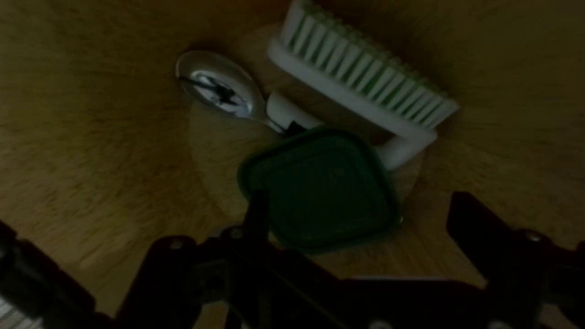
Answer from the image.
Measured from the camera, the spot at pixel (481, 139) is 18.2 centimetres away.
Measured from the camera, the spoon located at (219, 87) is 19.8 centimetres away.
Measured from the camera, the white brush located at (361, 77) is 17.7 centimetres away.
